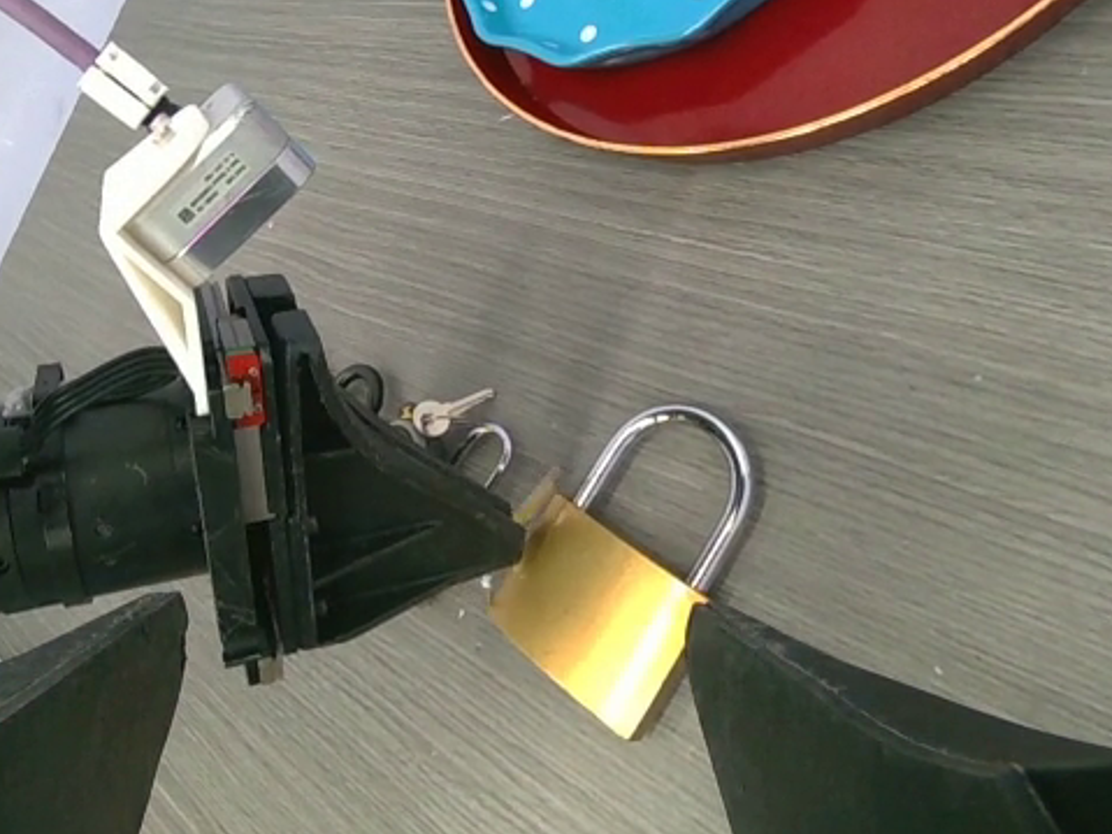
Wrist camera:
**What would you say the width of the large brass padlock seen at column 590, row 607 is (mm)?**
~69 millimeters

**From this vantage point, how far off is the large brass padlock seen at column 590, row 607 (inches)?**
~11.9 inches

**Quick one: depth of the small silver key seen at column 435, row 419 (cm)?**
~35.6 centimeters

